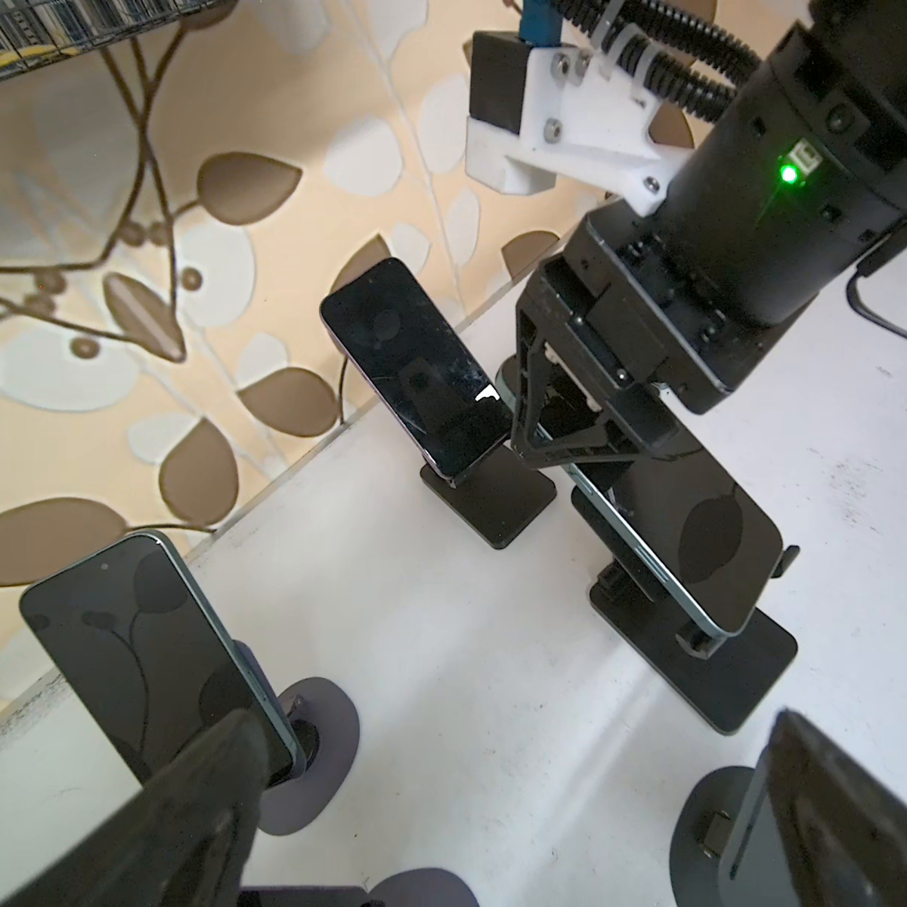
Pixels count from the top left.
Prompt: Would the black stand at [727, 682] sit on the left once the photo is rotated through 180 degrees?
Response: Yes

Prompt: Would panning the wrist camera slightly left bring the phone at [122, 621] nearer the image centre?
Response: Yes

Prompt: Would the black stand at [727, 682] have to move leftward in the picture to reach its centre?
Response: Yes

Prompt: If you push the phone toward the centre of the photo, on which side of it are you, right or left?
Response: Left

